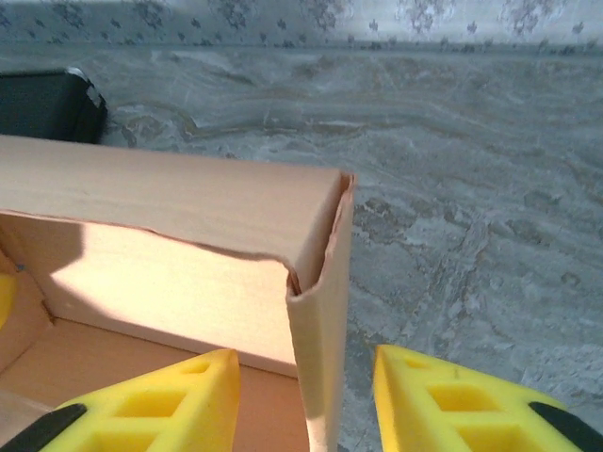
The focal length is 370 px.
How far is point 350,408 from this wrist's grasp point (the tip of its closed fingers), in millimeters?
223

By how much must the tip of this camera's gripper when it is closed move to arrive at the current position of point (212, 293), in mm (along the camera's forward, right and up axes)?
(45, -35, 10)

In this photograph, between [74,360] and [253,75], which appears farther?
[253,75]

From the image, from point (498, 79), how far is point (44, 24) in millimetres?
606

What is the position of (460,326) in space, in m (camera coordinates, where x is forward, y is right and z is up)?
(0.304, 0.131, -0.083)

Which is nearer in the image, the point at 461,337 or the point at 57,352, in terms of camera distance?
the point at 57,352

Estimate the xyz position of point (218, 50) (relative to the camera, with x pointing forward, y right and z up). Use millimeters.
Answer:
(480, -111, 231)

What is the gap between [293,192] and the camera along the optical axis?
8.2 cm

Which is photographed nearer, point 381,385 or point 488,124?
point 381,385

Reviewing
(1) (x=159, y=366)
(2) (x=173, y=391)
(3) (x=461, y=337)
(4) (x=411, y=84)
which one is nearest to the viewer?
(2) (x=173, y=391)

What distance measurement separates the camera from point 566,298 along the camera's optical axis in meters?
0.306

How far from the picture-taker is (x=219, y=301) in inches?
5.53

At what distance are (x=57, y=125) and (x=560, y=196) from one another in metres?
0.492

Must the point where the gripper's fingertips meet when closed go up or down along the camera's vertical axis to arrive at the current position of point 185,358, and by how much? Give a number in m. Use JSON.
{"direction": "down", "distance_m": 0.024}

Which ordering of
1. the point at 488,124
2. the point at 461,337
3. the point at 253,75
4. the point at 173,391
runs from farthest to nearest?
the point at 253,75, the point at 488,124, the point at 461,337, the point at 173,391

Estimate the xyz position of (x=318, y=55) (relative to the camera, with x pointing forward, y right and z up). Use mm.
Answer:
(459, 20, 215)

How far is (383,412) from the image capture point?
85mm

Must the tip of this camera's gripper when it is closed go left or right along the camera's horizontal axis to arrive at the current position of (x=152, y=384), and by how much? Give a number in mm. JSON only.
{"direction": "left", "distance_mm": 31}

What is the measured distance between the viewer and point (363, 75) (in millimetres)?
437

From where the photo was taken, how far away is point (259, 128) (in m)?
0.415

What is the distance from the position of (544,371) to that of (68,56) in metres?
0.659

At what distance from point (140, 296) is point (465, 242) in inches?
11.21

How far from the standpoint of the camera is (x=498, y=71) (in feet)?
1.383

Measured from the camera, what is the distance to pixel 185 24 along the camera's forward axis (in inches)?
19.02

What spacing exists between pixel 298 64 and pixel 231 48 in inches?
3.81

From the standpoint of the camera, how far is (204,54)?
0.478 m

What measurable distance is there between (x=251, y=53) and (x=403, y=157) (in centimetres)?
24.5
